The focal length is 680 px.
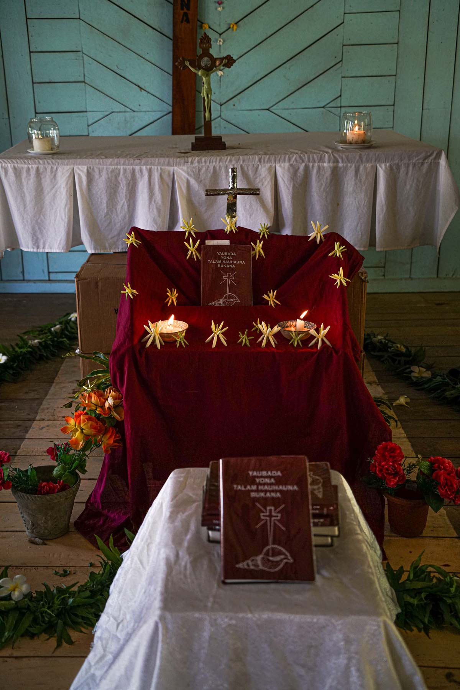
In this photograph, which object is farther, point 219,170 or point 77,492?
point 219,170

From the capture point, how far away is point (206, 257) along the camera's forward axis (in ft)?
6.95

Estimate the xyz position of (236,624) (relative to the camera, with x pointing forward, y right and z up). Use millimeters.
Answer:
(1045, 10, -432)

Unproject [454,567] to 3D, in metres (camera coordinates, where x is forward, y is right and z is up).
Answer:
(1.89, 0.63, -0.62)

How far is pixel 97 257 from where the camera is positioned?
277 centimetres

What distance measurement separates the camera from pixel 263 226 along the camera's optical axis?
2.19 meters

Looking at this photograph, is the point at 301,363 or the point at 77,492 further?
the point at 77,492

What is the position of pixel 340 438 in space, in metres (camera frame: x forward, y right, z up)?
(1.84, 0.30, -0.25)

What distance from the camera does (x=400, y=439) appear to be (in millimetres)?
2627

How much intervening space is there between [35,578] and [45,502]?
0.21 m

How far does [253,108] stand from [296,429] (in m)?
2.86

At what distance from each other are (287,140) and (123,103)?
1.36 metres

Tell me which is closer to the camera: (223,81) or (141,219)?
(141,219)

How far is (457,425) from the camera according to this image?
273cm

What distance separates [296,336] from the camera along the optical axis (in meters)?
1.86

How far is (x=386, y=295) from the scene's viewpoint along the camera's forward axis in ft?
14.4

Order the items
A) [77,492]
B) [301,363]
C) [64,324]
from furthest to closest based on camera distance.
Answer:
[64,324]
[77,492]
[301,363]

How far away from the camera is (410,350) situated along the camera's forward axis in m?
3.41

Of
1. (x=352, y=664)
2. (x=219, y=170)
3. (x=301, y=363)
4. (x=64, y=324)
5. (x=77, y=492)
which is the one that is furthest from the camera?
(x=64, y=324)

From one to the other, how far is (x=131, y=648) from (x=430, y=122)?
386cm

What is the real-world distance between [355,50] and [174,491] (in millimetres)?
3509

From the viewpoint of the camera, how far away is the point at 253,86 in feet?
13.5

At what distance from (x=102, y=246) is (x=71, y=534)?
1.50 metres
